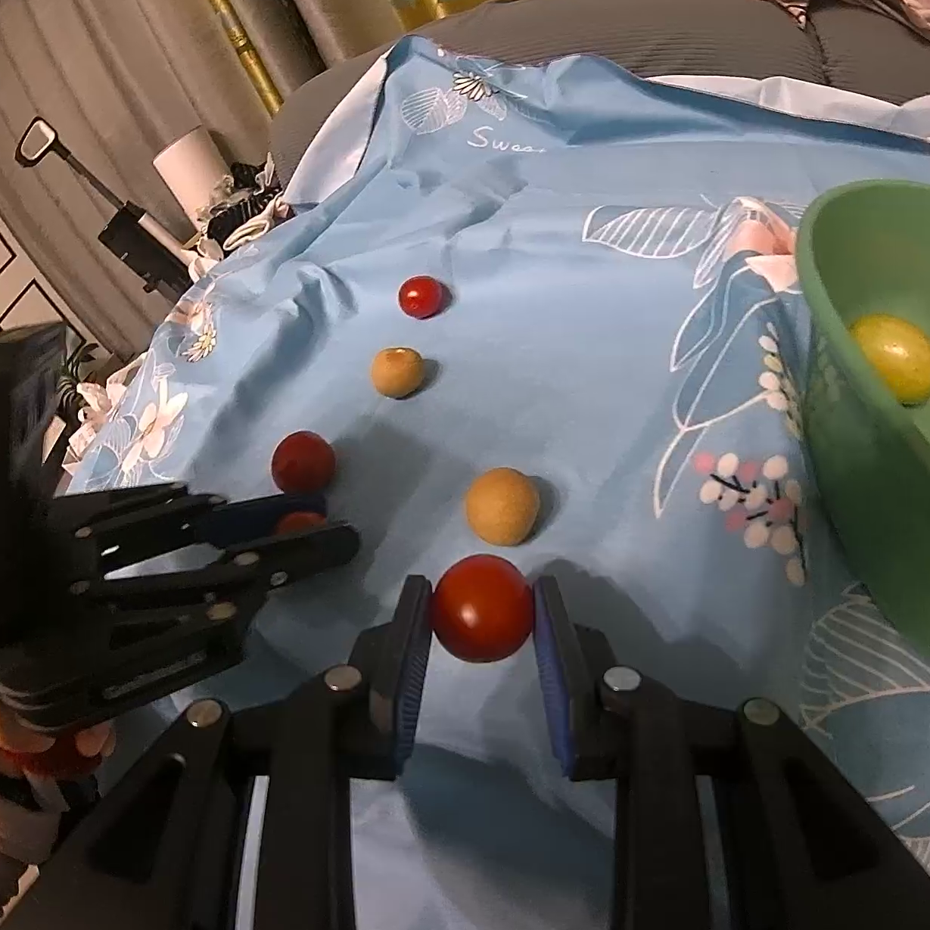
what depth is the yellow-green fruit at (502, 500) at Answer: 154 millimeters
Width of the yellow-green fruit at (502, 500) please. Answer: 25 millimeters
If I drew a straight line from the paper roll at (191, 166) to the yellow-green fruit at (502, 500), how long would it be? Answer: 1254 millimeters
